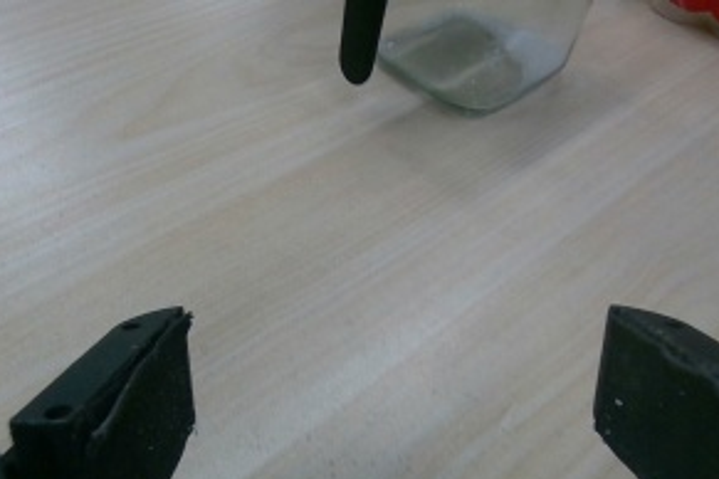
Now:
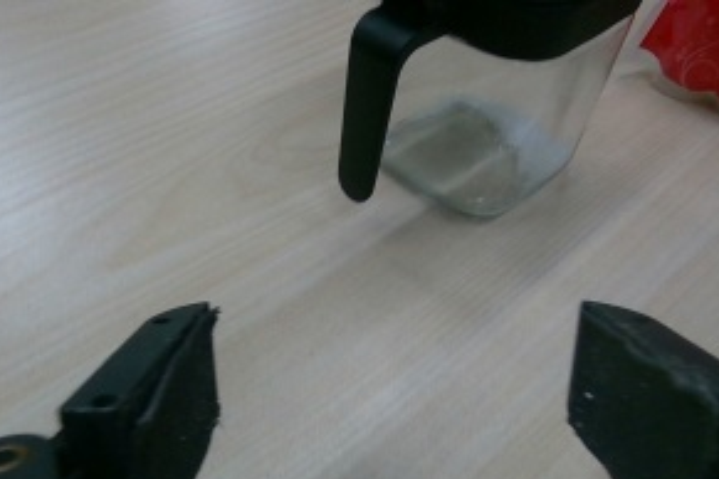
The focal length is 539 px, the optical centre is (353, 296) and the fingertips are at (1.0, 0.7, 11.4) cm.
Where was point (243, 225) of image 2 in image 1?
[248, 109]
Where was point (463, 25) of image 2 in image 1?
out of view
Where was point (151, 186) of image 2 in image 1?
[161, 72]
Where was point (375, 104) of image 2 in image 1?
out of view
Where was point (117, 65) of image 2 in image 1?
out of view
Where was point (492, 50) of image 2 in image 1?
out of view
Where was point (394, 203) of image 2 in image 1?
[392, 97]
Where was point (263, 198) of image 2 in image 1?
[268, 87]
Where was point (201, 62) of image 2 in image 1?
out of view
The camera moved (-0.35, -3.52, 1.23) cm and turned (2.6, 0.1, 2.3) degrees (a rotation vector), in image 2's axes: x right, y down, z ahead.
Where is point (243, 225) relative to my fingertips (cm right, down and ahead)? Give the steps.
Same point in image 1: (248, 109)
Lens distortion: small
Without the rotation = (248, 109) rotated by (-2.6, -0.1, -2.3) degrees = (242, 140)
Parallax in y = 140 - 225 = -85 px
Pixels from centre = 140 - 296 = -156 px
Depth = (focal length * move down - pixels from centre * move ahead) / parallax = (539 * (-3.52) - (-156) * 1.23) / (-85) = (-1897.28 - (-191.88)) / (-85) = -1705.4 / (-85) = 20.1 cm
Right of the camera = (x - centre x) * depth / focal length = (243 - 353) * 20.1 / 539 = -4.1 cm
Down from the camera = (y - centre y) * depth / focal length = (225 - 296) * 20.1 / 539 = -2.6 cm
Offset = (right, down, depth) - fingertips = (-4.1, -2.6, 20.1) - (1.0, 0.7, 11.4) = (-5.1, -3.3, 8.7) cm
Between the fingers? no
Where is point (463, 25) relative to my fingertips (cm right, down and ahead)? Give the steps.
Same point in image 1: out of view, so can't triangulate
Estimated depth ~ 15.3 cm
Right of the camera = (x - centre x) * depth / focal length = (463 - 353) * 15.3 / 539 = 3.1 cm
Down from the camera = (y - centre y) * depth / focal length = (25 - 296) * 15.3 / 539 = -7.7 cm
Offset = (right, down, depth) - fingertips = (3.1, -7.7, 15.3) - (1.0, 0.7, 11.4) = (2.1, -8.4, 3.9) cm
Between the fingers? no
